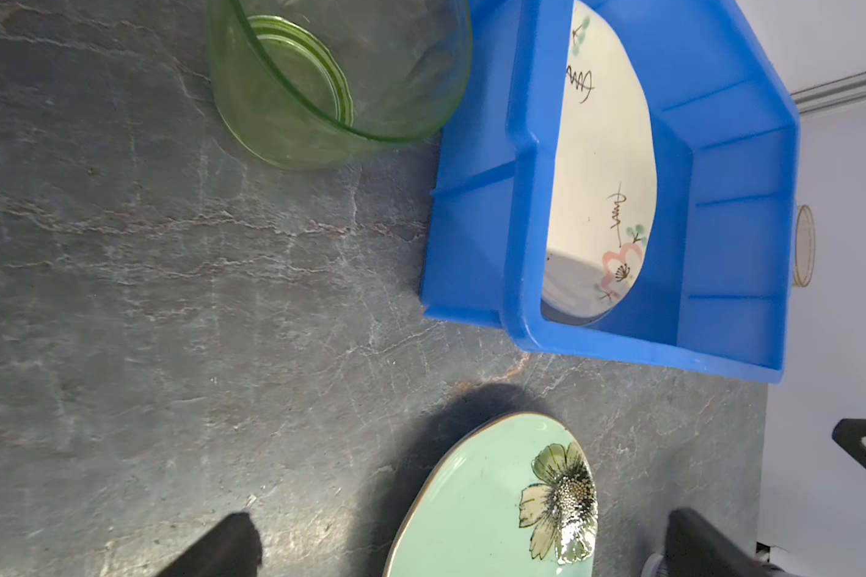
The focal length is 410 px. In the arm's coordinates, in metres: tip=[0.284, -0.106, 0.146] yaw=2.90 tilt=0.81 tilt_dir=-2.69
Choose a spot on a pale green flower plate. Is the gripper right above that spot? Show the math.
Pale green flower plate: pixel (488, 569)
Going straight down, the gripper lands at: (272, 419)
Gap right in the image ≈ 0.137 m
Gap up in the image ≈ -0.116 m
Image right, in the arm's axes = (cos(yaw), sin(yaw)) = (cos(2.90), sin(2.90)) = (-0.971, 0.239)
Image up, in the arm's axes = (-sin(yaw), cos(yaw)) = (-0.239, -0.971)
Move = gap right · image right + gap up · image up = 0.137 · (-0.971, 0.239) + (-0.116) · (-0.239, -0.971) = (-0.105, 0.145) m
Goal = tip + move = (0.284, -0.106) + (-0.105, 0.145) = (0.179, 0.039) m
Length of the move = √((-0.105)² + 0.145²) = 0.179 m
Lined up (within 0.02 m)? 0.179 ≥ 0.02, so no
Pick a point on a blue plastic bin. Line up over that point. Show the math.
Blue plastic bin: pixel (700, 317)
Going straight down, the gripper lands at: (272, 419)
Gap right in the image ≈ 0.417 m
Gap up in the image ≈ 0.039 m
Image right, in the arm's axes = (cos(yaw), sin(yaw)) = (cos(2.90), sin(2.90)) = (-0.971, 0.239)
Image up, in the arm's axes = (-sin(yaw), cos(yaw)) = (-0.239, -0.971)
Move = gap right · image right + gap up · image up = 0.417 · (-0.971, 0.239) + 0.039 · (-0.239, -0.971) = (-0.414, 0.062) m
Goal = tip + move = (0.284, -0.106) + (-0.414, 0.062) = (-0.130, -0.044) m
Length of the move = √((-0.414)² + 0.062²) = 0.419 m
Lined up already (within 0.02 m)? 0.419 ≥ 0.02, so no
